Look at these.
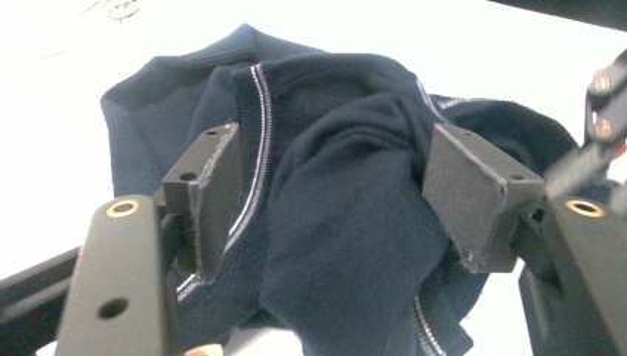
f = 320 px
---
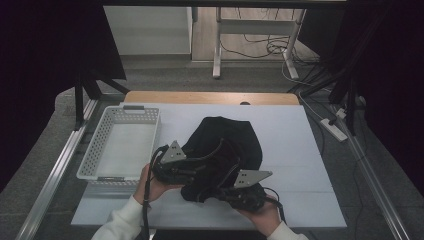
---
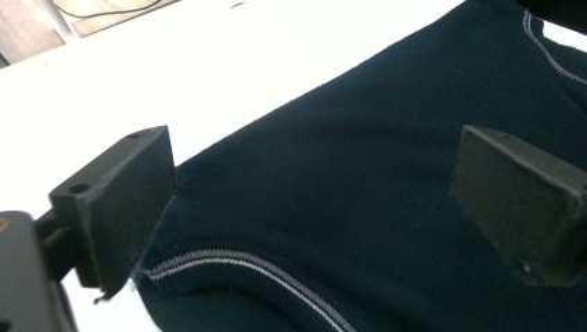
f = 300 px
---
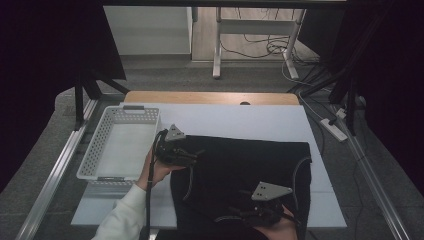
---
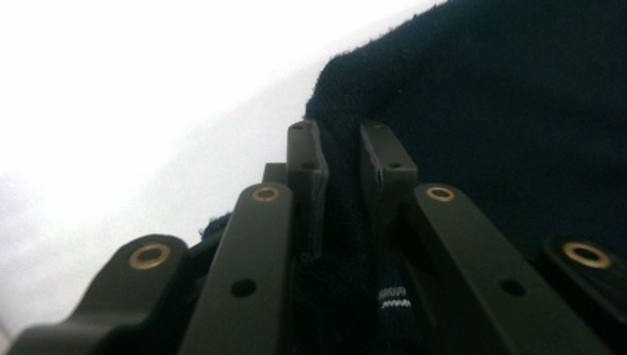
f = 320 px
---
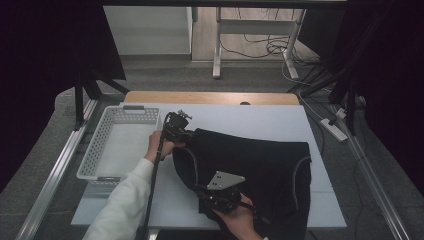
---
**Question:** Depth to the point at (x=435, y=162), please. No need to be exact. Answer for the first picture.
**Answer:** I'd estimate 106 mm.

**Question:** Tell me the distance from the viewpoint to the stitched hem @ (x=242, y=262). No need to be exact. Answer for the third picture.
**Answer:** About 182 mm.

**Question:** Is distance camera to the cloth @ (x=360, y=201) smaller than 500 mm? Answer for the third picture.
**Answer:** yep

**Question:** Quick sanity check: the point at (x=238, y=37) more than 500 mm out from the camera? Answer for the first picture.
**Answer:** nope

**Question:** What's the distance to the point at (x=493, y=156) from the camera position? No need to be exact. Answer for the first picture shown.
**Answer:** Close to 88 mm.

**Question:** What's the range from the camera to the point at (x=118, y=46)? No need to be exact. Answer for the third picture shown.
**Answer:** Maybe 369 mm.

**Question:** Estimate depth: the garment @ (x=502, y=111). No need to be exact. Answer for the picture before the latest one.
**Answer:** Maybe 182 mm.

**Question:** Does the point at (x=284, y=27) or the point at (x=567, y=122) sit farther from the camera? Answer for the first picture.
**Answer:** The more distant is the point at (x=284, y=27).

